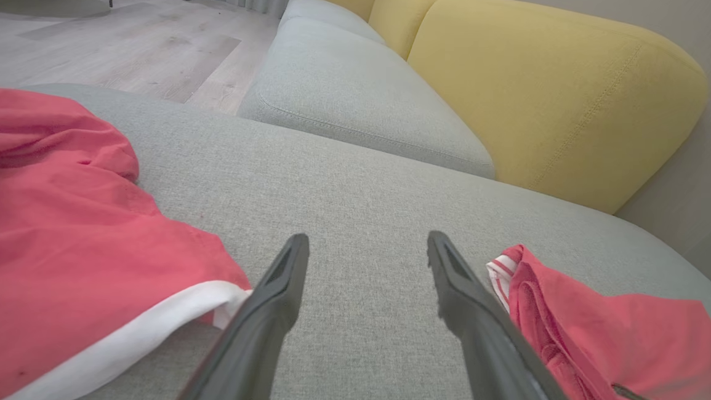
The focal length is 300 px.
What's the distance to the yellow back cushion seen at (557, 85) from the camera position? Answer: 623 millimetres
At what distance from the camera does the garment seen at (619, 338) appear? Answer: 191 millimetres
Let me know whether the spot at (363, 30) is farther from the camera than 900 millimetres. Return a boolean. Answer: True
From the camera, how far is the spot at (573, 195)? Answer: 662 millimetres
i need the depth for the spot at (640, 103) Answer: 536 millimetres
